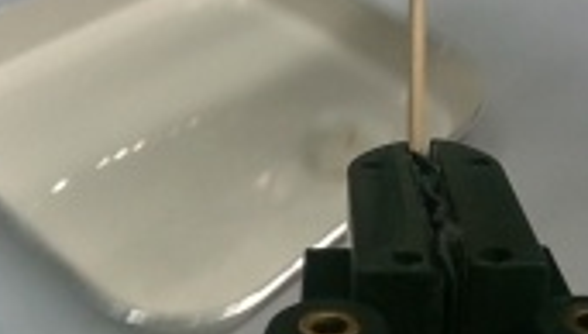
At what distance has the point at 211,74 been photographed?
0.897ft

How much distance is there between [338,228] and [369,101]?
0.209ft

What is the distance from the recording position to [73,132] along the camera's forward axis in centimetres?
24.9

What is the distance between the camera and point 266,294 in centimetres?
19.5

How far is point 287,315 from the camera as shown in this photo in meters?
0.076

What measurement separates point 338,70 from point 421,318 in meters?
0.206

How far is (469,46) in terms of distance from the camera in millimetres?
296

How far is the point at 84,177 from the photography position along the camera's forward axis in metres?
0.235

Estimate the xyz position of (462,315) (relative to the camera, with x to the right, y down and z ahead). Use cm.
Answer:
(1.8, 1.6, 7.7)

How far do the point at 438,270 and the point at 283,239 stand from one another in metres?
0.143

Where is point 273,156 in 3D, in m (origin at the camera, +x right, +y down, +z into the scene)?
(-0.006, -0.003, 0.245)

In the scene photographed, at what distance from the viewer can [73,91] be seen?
264 mm

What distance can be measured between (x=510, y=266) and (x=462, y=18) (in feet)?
0.817

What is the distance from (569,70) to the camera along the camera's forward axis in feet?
0.946

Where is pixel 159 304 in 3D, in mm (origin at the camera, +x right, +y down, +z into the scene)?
(-35, 37, 203)

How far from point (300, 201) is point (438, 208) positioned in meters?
0.140

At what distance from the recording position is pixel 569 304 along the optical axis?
0.245 feet

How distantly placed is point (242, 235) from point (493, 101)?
112 millimetres
